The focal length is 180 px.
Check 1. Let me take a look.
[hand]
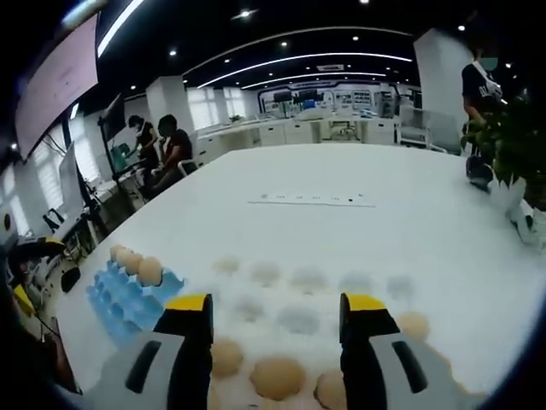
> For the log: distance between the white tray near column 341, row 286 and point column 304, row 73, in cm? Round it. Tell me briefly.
About 686 centimeters.
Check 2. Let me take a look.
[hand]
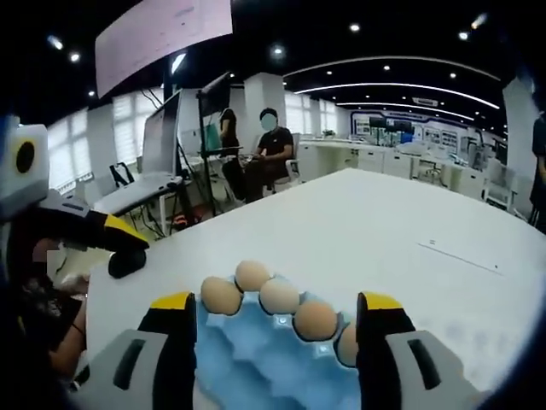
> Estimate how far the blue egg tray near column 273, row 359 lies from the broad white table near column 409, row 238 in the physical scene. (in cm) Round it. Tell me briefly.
35 centimeters or so.
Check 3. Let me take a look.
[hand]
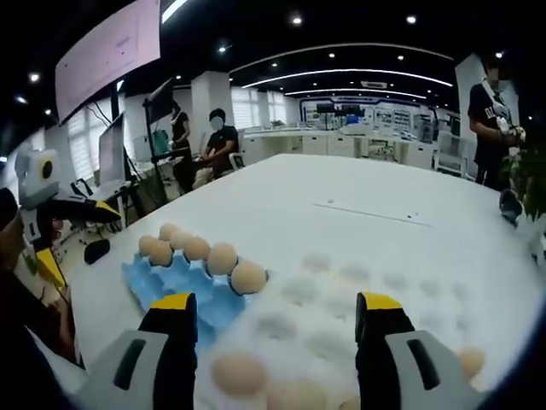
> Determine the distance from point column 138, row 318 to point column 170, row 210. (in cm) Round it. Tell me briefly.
It comes to 39 centimeters.
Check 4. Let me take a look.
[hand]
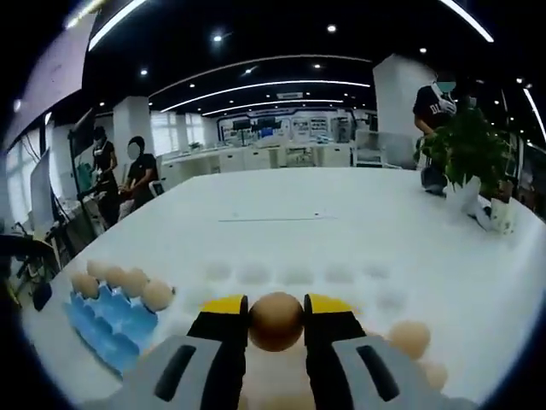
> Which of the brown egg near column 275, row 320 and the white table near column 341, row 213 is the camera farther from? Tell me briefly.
My answer is the white table.
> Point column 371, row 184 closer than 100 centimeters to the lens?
yes
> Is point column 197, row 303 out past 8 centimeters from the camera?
yes
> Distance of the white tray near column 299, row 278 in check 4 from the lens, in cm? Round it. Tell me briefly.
It's 22 centimeters away.
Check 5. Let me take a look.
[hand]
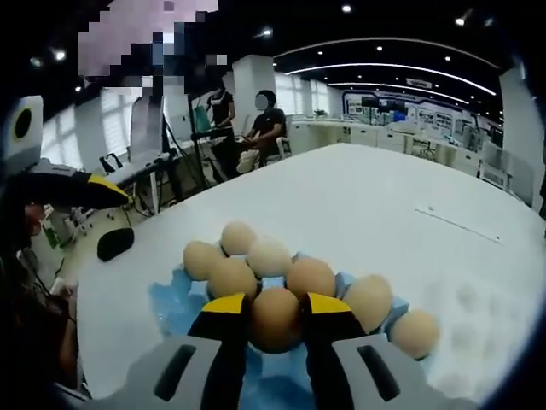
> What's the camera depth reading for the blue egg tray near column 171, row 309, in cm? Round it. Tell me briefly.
Close to 13 centimeters.
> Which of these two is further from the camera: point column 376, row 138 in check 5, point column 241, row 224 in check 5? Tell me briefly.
Point column 376, row 138 in check 5 is further away.
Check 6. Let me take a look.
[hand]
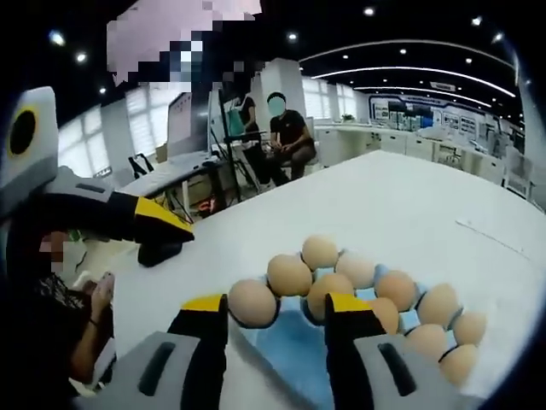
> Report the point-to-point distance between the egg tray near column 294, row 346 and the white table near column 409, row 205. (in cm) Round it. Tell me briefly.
That's roughly 37 centimeters.
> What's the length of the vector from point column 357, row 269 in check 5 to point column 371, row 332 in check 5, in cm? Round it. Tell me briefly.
My estimate is 10 centimeters.
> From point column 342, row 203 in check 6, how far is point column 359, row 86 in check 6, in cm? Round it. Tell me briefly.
My estimate is 710 centimeters.
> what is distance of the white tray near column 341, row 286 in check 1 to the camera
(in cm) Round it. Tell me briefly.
Its depth is about 18 centimeters.
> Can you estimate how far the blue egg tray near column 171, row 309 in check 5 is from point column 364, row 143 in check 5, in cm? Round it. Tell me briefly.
268 centimeters
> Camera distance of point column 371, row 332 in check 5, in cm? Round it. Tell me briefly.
9 centimeters from the camera.
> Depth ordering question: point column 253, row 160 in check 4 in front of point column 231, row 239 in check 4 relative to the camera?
no
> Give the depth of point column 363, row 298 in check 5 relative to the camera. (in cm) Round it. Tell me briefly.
Somewhere near 11 centimeters.
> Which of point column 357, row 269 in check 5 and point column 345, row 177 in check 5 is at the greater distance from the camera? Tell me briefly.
Point column 345, row 177 in check 5 is deeper.
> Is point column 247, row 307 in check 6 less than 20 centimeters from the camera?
yes
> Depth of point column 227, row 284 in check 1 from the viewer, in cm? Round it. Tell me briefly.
20 centimeters.
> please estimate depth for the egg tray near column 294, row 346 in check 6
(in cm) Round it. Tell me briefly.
Maybe 11 centimeters.
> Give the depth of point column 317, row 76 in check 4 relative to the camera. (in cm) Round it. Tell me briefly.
Around 388 centimeters.
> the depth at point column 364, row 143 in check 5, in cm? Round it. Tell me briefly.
That's 220 centimeters.
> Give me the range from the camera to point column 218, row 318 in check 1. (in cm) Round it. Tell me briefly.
About 16 centimeters.
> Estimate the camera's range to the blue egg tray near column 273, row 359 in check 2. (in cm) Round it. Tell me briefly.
12 centimeters, roughly.
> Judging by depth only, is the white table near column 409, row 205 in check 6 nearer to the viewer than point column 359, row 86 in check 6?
yes
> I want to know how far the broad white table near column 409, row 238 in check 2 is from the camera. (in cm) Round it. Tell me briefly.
I'd estimate 30 centimeters.
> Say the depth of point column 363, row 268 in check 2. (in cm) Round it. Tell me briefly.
It's about 25 centimeters away.
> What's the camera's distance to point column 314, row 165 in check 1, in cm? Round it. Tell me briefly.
58 centimeters from the camera.
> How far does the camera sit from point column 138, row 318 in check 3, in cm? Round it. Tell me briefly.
17 centimeters.
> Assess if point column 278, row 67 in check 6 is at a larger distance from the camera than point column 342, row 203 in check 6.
yes
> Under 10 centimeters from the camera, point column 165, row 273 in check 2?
no
